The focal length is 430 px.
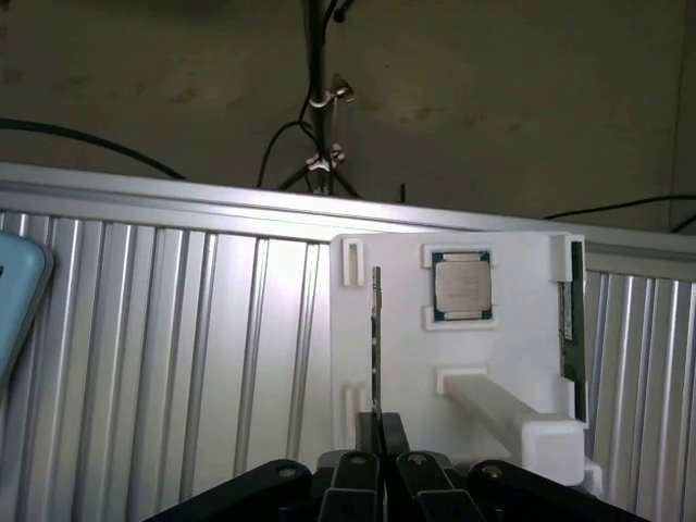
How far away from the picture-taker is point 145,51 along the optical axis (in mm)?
1178

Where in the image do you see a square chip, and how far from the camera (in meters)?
(462, 285), 0.319 meters

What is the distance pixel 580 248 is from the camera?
311 millimetres

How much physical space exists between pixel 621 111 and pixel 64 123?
5.189 ft

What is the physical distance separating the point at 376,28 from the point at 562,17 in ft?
1.852

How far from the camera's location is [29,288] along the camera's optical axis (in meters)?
0.295

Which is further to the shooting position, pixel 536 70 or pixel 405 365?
pixel 536 70

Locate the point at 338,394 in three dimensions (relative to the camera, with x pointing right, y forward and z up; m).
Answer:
(-0.006, 0.324, -0.097)

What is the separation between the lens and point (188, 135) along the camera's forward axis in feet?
3.823

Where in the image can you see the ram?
(377, 338)

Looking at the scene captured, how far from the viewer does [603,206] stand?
4.003 feet

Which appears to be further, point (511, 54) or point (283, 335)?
point (511, 54)

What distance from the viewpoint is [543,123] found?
123.1 centimetres

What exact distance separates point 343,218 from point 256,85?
0.999 meters

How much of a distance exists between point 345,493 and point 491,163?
123.9 centimetres

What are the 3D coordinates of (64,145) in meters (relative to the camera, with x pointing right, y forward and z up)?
(-0.769, 1.153, 0.329)

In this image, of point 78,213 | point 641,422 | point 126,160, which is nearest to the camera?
point 78,213

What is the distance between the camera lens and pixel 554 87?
4.080ft

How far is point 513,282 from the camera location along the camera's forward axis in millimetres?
334

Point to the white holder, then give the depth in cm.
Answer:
(522, 327), 33.3 cm
